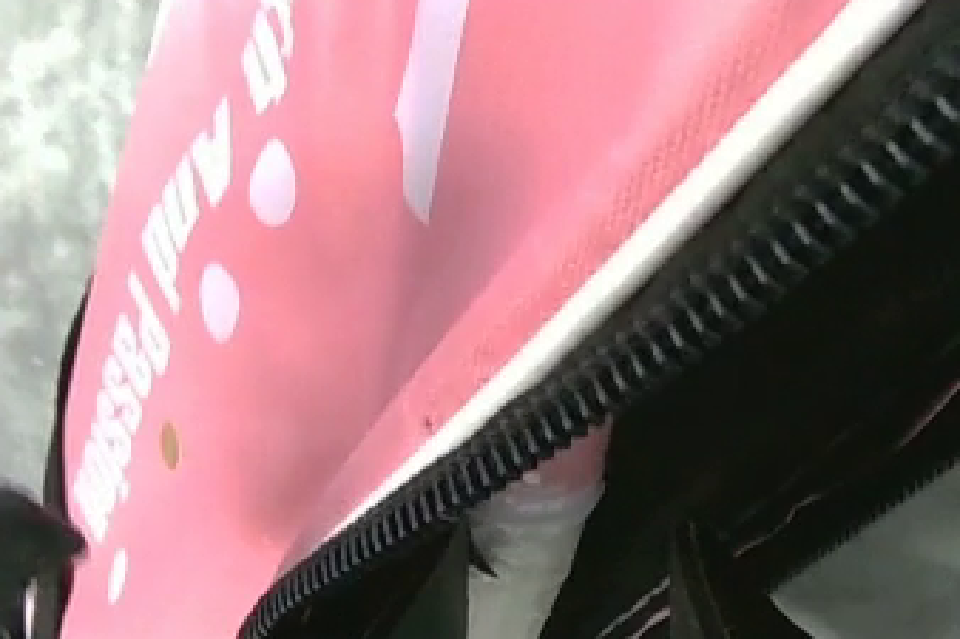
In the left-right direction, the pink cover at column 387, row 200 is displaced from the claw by 22 millimeters left.
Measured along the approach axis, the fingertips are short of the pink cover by 26 millimeters.
